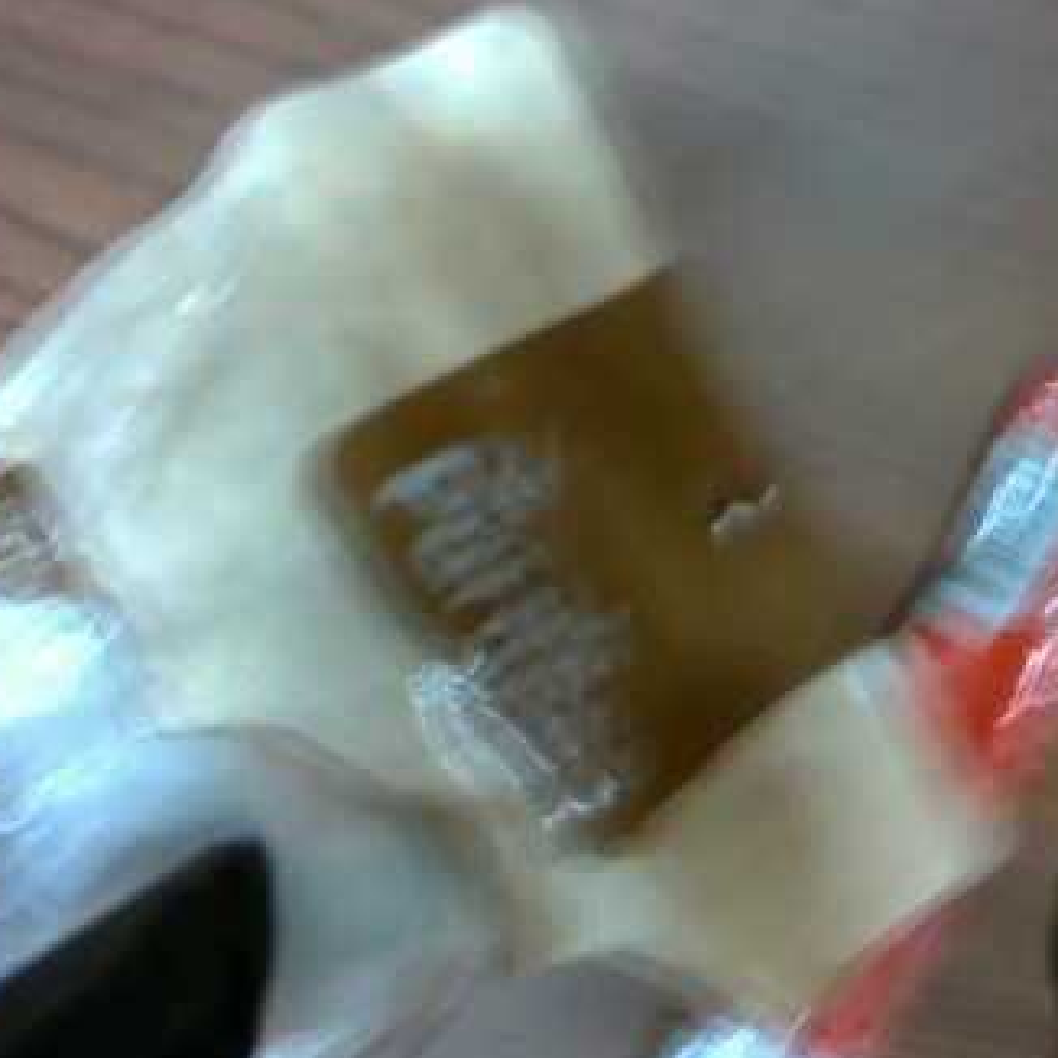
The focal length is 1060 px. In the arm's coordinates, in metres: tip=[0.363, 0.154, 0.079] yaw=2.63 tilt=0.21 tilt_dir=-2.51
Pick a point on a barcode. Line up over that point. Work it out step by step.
Barcode: pixel (1030, 494)
Going straight down, the gripper lands at: (631, 619)
Gap right in the image ≈ 0.068 m
Gap up in the image ≈ 0.018 m
Image right, in the arm's axes = (cos(yaw), sin(yaw)) = (cos(2.63), sin(2.63)) = (-0.872, 0.490)
Image up, in the arm's axes = (-sin(yaw), cos(yaw)) = (-0.490, -0.872)
Move = gap right × image right + gap up × image up = 0.068 × (-0.872, 0.490) + 0.018 × (-0.490, -0.872) = (-0.068, 0.018) m
Goal = tip + move = (0.363, 0.154) + (-0.068, 0.018) = (0.295, 0.172) m
Distance to move = √((-0.068)² + 0.018²) = 0.070 m
Lined up already (within 0.02 m)? 0.070 ≥ 0.02, so no
